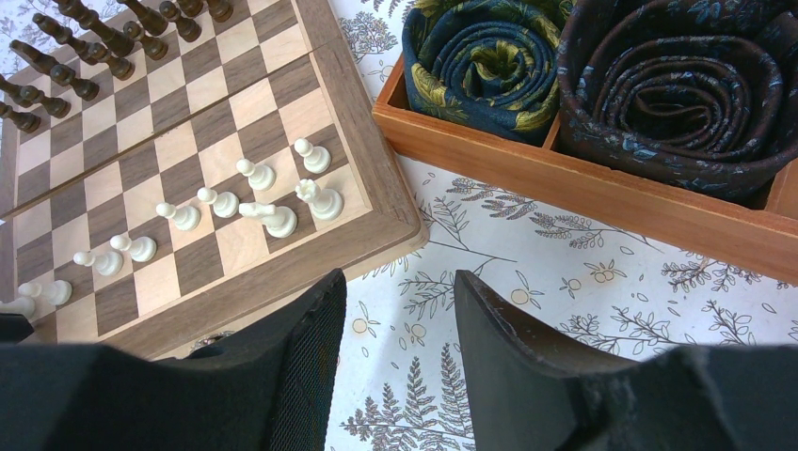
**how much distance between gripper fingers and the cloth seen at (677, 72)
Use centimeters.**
15.8 cm

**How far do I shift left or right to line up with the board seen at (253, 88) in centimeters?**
Left 9.8 cm

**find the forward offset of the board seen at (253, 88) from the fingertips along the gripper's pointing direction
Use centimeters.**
16.1 cm

